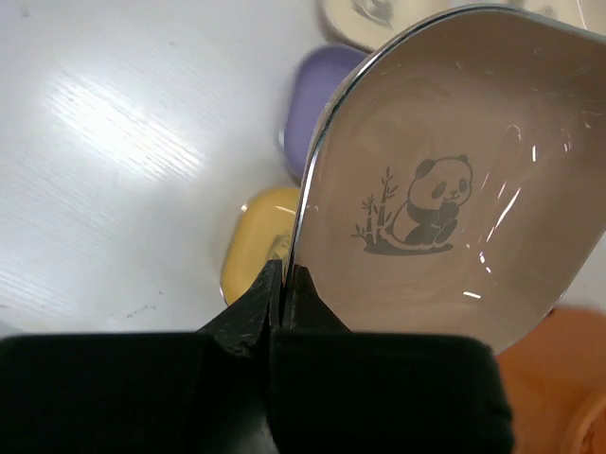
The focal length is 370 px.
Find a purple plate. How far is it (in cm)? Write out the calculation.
Location: (325, 68)
Edges: (284, 153), (341, 46)
Size in pixels = √((341 − 284)² + (153 − 46)²) = 121 px
True size ≈ 11.9 cm
Depth = focal length × true size / size in pixels = 370 × 11.9 / 121 = 36.4 cm
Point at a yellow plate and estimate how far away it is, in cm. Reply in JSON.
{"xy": [263, 229], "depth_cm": 38.7}
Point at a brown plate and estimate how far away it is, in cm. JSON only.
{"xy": [451, 215], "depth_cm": 17.8}
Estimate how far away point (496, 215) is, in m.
0.184
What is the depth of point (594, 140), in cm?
16.5
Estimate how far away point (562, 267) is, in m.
0.175
